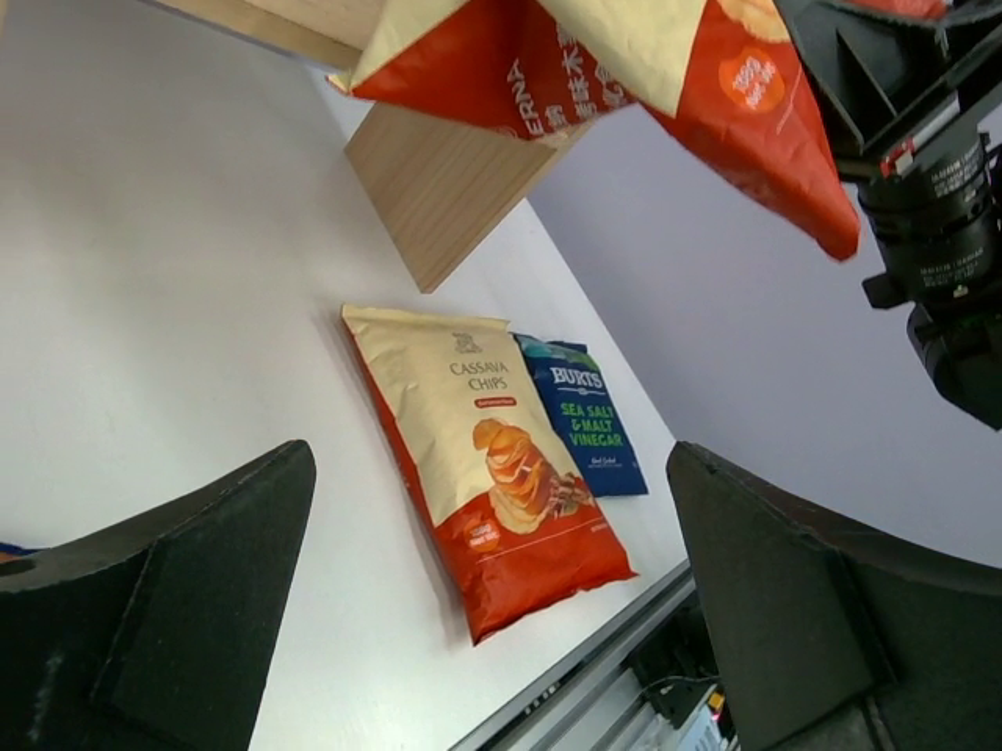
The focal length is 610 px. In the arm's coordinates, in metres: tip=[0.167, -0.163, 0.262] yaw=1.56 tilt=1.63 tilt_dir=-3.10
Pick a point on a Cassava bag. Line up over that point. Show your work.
Cassava bag: at (526, 69)
Where the gripper would land: (155, 710)
Offset right in the image ≈ -0.010 m (measured in the arm's xy plane; from this camera angle, the point appears right of the landing spot)
Offset up in the image ≈ 0.193 m
Image right, in the arm's axes = (cos(yaw), sin(yaw)) = (cos(1.56), sin(1.56)) = (0.011, 1.000)
Image up, in the arm's axes = (-sin(yaw), cos(yaw)) = (-1.000, 0.011)
Move = offset right × image right + offset up × image up = -0.010 × (0.011, 1.000) + 0.193 × (-1.000, 0.011) = (-0.193, -0.008) m
Goal = tip + move = (0.167, -0.163) + (-0.193, -0.008) = (-0.026, -0.171) m
Length of the move = √((-0.193)² + (-0.008)²) = 0.193 m
Already lined up (within 0.02 m)? 0.193 ≥ 0.02, so no
